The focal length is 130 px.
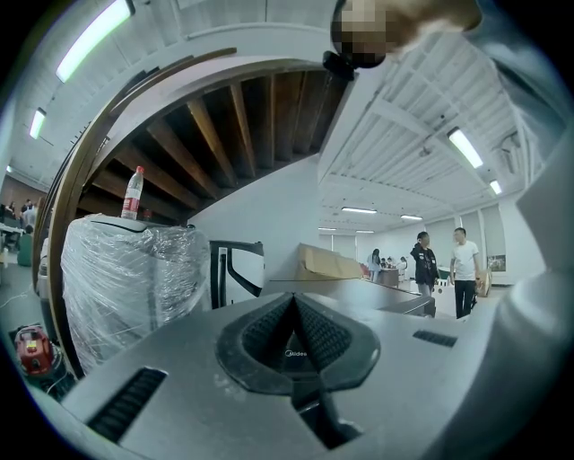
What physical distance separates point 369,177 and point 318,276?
8.653ft

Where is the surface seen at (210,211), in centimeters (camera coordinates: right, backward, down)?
(-97.6, -155.0, -20.8)

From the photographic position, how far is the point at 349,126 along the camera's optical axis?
3.925 ft

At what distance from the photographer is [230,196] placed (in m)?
1.605

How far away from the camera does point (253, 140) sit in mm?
1179

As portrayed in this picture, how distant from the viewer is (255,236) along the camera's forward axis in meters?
1.608

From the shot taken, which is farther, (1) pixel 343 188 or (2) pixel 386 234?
(2) pixel 386 234

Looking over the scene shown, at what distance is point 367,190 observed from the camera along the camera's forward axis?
3005 mm

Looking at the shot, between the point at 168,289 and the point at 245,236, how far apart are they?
1.295 meters

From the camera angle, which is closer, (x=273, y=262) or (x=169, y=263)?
(x=169, y=263)

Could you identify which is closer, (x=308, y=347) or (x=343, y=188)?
(x=308, y=347)

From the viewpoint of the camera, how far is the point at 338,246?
5.096m

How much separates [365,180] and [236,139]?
2.702m

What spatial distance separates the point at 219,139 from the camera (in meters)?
0.945

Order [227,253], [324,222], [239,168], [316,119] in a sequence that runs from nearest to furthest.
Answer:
1. [227,253]
2. [316,119]
3. [239,168]
4. [324,222]

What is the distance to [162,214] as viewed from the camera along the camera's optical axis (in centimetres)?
112.7

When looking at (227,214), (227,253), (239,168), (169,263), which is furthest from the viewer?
(227,214)

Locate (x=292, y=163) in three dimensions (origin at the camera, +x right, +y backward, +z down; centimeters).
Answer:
(6.0, -175.0, -89.4)

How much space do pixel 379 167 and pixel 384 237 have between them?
398.2 centimetres

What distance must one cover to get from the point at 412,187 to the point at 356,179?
5.669 feet

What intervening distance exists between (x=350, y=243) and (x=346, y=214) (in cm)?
147.3

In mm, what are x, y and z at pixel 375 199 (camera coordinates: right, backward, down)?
(2484, -3449, -811)

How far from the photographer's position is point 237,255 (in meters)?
1.053
